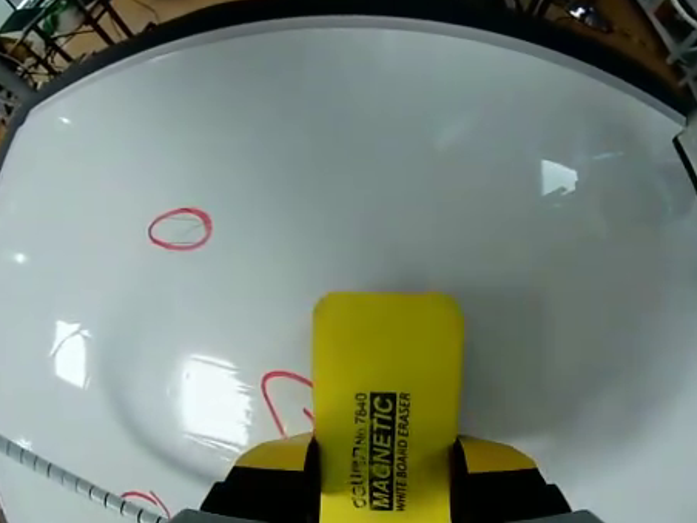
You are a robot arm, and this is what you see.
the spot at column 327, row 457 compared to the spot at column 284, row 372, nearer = spot at column 327, row 457
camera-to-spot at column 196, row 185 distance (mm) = 154
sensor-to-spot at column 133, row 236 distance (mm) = 154
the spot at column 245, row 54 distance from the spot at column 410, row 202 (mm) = 149
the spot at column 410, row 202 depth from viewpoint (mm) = 139
